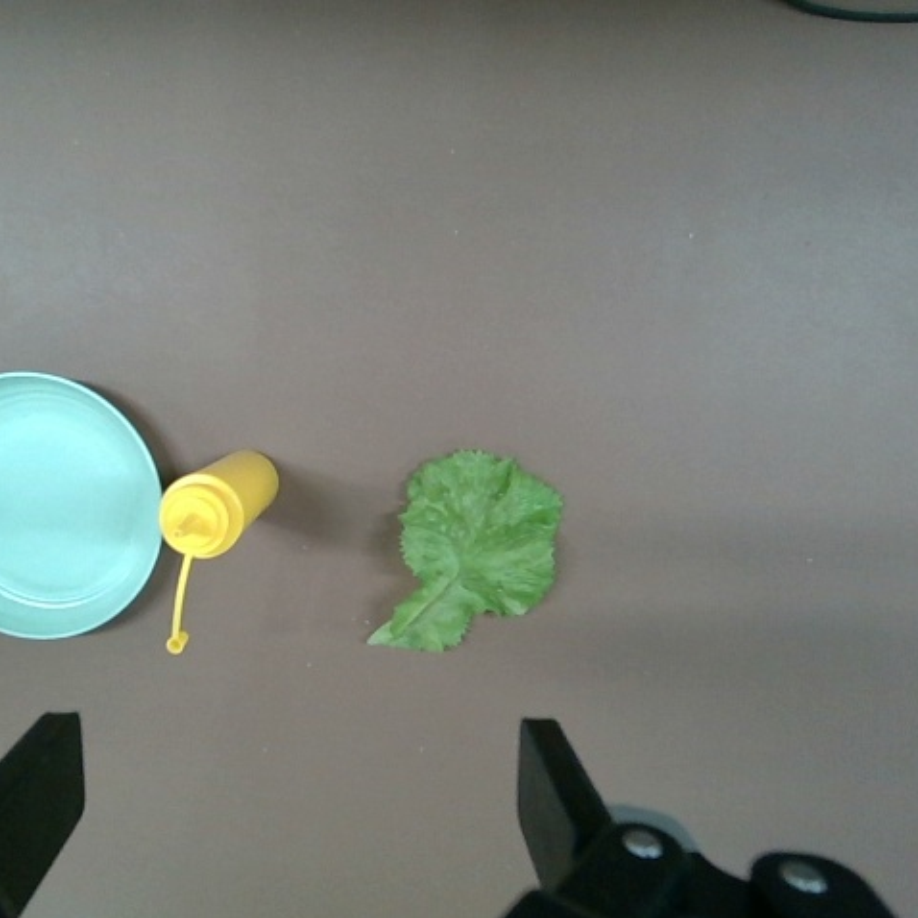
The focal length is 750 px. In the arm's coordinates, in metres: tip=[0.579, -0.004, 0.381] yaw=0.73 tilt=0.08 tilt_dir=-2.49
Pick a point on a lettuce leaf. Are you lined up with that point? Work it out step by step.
Lettuce leaf: pixel (471, 544)
Spot straight below the gripper: (380, 488)
Gap right in the image: about 0.065 m
Gap up in the image: about -0.040 m
Image right, in the arm's axes = (cos(yaw), sin(yaw)) = (cos(0.73), sin(0.73)) = (0.745, 0.667)
Image up, in the arm's axes = (-sin(yaw), cos(yaw)) = (-0.667, 0.745)
Move = gap right * image right + gap up * image up = 0.065 * (0.745, 0.667) + (-0.040) * (-0.667, 0.745) = (0.075, 0.014) m
Target = tip + move = (0.579, -0.004) + (0.075, 0.014) = (0.654, 0.010) m
Distance to move = sqrt(0.075^2 + 0.014^2) = 0.076 m
Lined up (within 0.02 m)? 0.076 >= 0.02, so no
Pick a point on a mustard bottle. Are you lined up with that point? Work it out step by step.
Mustard bottle: pixel (219, 507)
Spot straight below the gripper: (380, 488)
Gap right in the image: about -0.080 m
Gap up in the image: about 0.010 m (as if seen from straight overhead; perspective puts the point's pixel below the landing spot)
Image right, in the arm's axes = (cos(yaw), sin(yaw)) = (cos(0.73), sin(0.73)) = (0.745, 0.667)
Image up, in the arm's axes = (-sin(yaw), cos(yaw)) = (-0.667, 0.745)
Move = gap right * image right + gap up * image up = -0.080 * (0.745, 0.667) + 0.010 * (-0.667, 0.745) = (-0.066, -0.046) m
Target = tip + move = (0.579, -0.004) + (-0.066, -0.046) = (0.513, -0.050) m
Distance to move = sqrt((-0.066)^2 + (-0.046)^2) = 0.080 m
Lined up (within 0.02 m)? 0.080 >= 0.02, so no
